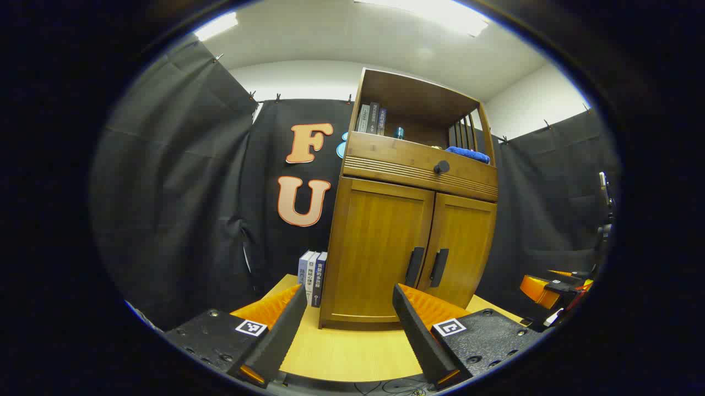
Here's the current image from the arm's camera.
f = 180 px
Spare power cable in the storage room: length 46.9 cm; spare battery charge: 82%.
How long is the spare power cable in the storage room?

The spare power cable is 46.9 cm long.

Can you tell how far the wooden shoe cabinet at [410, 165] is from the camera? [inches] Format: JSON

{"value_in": 18.8}

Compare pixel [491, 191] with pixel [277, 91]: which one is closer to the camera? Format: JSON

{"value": "pixel [491, 191]"}

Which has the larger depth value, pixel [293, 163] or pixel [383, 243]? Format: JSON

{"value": "pixel [293, 163]"}

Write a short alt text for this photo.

A fisheye view of two robot grippers in front of a wooden cabinet, with black curtains and large letters behind it.

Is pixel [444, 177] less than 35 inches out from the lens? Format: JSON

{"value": true}

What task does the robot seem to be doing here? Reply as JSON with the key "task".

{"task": "approaching a wooden cabinet with two grippers, possibly to open it or handle items on it"}

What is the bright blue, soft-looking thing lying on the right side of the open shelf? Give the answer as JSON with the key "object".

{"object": "a bright blue bundle that looks like folded cloth"}

